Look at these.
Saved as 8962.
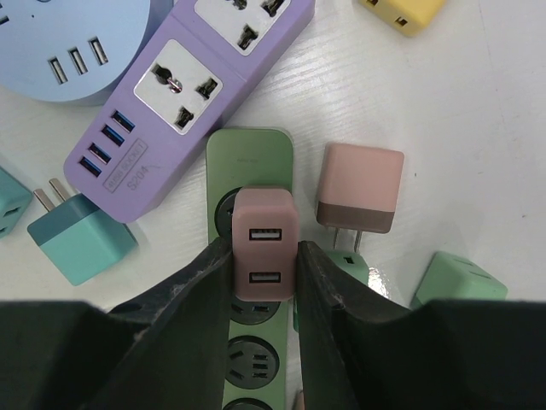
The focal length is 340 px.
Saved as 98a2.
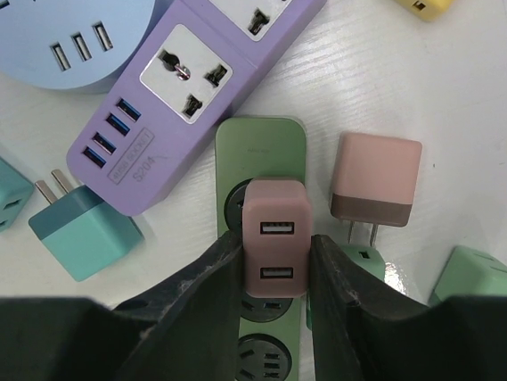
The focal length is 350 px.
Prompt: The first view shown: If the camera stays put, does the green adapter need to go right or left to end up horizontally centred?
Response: right

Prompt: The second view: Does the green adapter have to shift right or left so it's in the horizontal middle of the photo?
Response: right

